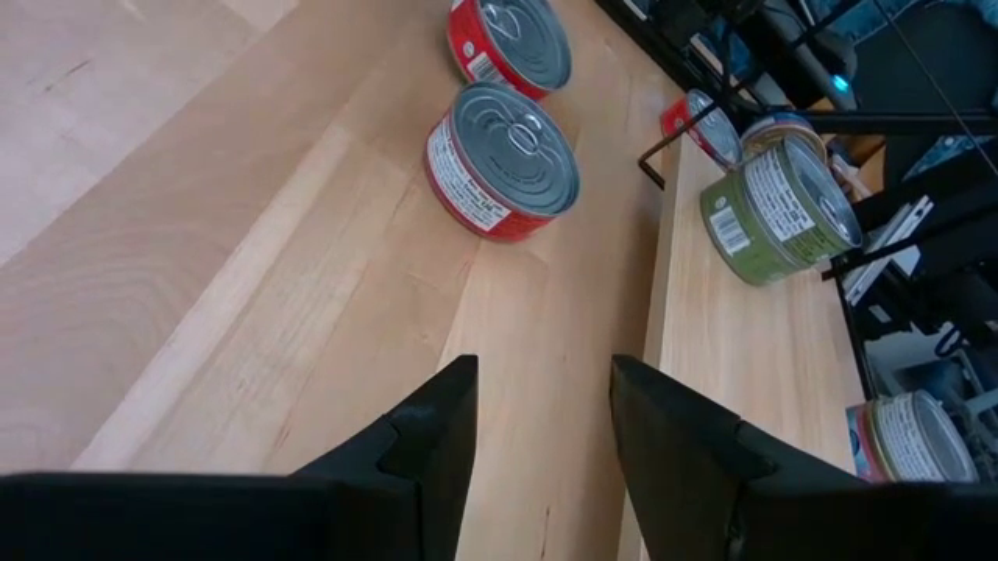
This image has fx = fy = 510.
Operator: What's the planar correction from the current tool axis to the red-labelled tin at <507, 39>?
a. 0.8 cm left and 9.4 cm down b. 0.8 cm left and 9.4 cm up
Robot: b.
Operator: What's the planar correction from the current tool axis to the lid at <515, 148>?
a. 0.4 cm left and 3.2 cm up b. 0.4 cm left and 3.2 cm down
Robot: a.
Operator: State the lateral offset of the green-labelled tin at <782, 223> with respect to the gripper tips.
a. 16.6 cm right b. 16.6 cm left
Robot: a.
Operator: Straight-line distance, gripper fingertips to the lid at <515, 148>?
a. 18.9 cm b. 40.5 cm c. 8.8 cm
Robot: a.
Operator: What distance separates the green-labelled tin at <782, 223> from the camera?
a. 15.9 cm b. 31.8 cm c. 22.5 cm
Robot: b.
